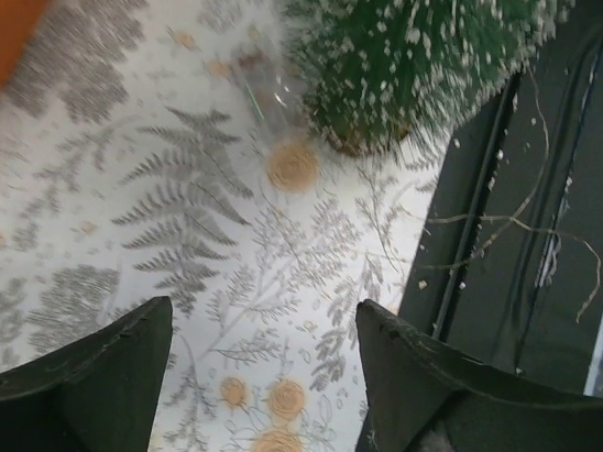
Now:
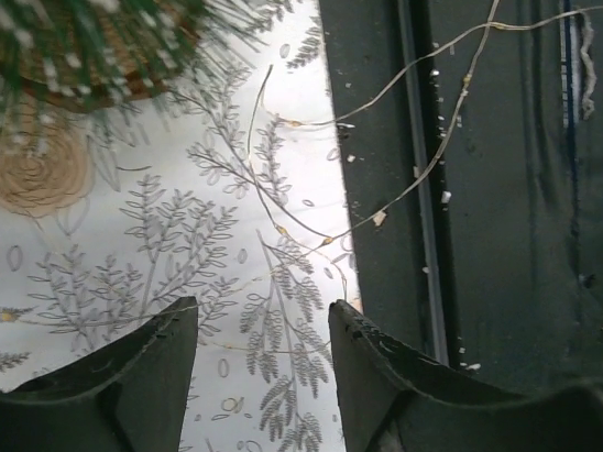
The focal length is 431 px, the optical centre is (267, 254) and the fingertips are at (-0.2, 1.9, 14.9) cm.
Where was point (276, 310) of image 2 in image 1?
[356, 291]
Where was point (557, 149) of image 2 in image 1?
[527, 294]
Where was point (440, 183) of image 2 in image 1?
[462, 277]
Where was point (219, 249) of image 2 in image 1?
[346, 247]
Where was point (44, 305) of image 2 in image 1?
[258, 226]
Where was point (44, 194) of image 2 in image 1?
[288, 182]
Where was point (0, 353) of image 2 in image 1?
[227, 236]
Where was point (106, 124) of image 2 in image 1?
[329, 170]
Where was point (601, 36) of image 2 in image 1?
[564, 251]
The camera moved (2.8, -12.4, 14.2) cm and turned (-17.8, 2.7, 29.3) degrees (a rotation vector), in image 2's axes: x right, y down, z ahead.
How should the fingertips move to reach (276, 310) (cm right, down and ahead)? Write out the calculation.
Match in image 1: (356, 291)
Lens distortion: small
With the camera's turn undone = (356, 291) rotated by (17.8, -2.7, -29.3) degrees = (311, 116)
Disparity in y = 116 - 310 = -194 px
Pixels from centre = 116 - 254 = -138 px
Depth = (focal length * move down - pixels from centre * move ahead) / disparity = (431 * (-12.4) - (-138) * 14.2) / (-194) = (-5344.4 - (-1959.6)) / (-194) = -3384.8 / (-194) = 17.4 cm
Right of the camera = (x - centre x) * depth / focal length = (276 - 267) * 17.4 / 431 = 0.4 cm
Down from the camera = (y - centre y) * depth / focal length = (310 - 254) * 17.4 / 431 = 2.3 cm
From the fingertips = (right, down, depth) - fingertips = (0.4, 2.3, 17.4) - (-0.2, 1.9, 14.9) = (0.6, 0.4, 2.5) cm
Between the fingers? no
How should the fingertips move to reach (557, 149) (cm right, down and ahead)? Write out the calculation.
Match in image 1: (527, 294)
Lens distortion: small
With the camera's turn undone = (527, 294) rotated by (17.8, -2.7, -29.3) degrees = (468, 30)
Disparity in y = 30 - 149 = -119 px
Pixels from centre = 30 - 254 = -224 px
Depth = (focal length * move down - pixels from centre * move ahead) / disparity = (431 * (-12.4) - (-224) * 14.2) / (-119) = (-5344.4 - (-3180.8)) / (-119) = -2163.6 / (-119) = 18.2 cm
Right of the camera ~ 12.4 cm
Down from the camera ~ -4.5 cm
From the fingertips = (right, down, depth) - fingertips = (12.4, -4.5, 18.2) - (-0.2, 1.9, 14.9) = (12.6, -6.4, 3.3) cm
Between the fingers? no
